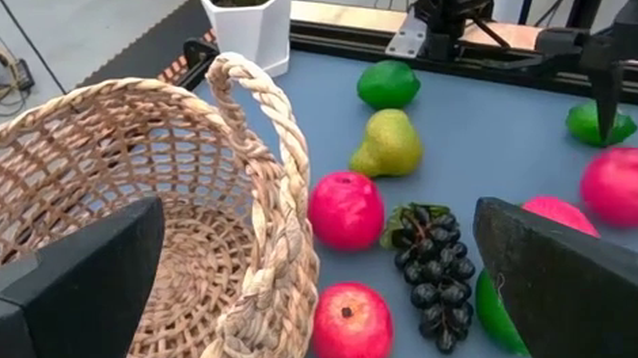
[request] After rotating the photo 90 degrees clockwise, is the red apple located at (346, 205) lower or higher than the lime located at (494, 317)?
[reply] higher
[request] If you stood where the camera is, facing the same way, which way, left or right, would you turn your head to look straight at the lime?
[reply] right
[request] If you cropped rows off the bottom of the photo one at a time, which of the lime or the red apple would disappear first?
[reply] the lime
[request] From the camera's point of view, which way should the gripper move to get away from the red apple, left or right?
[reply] left
